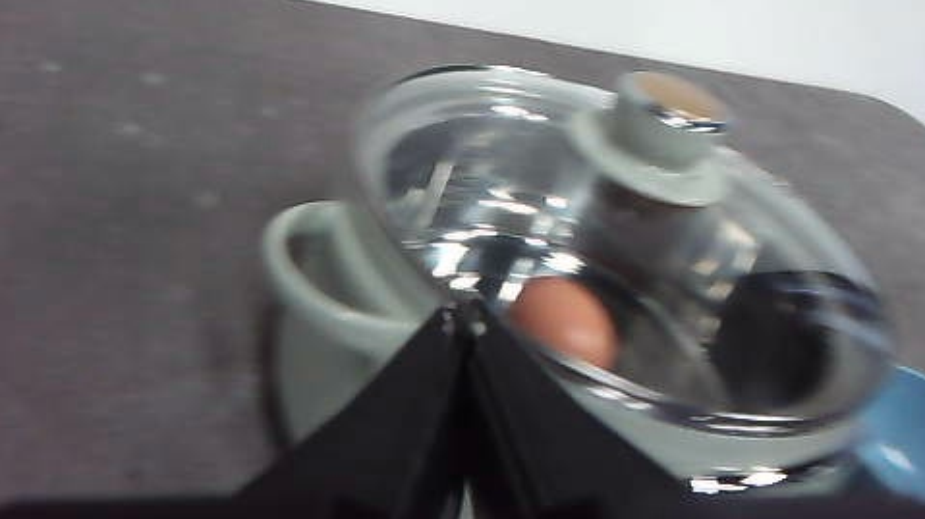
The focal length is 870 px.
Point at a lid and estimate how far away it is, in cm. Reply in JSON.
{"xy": [510, 178], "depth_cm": 46.3}
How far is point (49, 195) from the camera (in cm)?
47.6
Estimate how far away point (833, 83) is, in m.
1.148
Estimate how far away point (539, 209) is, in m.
0.473
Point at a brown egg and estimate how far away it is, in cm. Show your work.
Location: (553, 309)
Endpoints: (521, 294), (616, 341)
Apparent size = sqrt((616 - 521)^2 + (341 - 294)^2) = 106 px
True size ≈ 4.7 cm
Depth = focal length * true size / apparent size = 870 * 4.7 / 106 = 38.6 cm
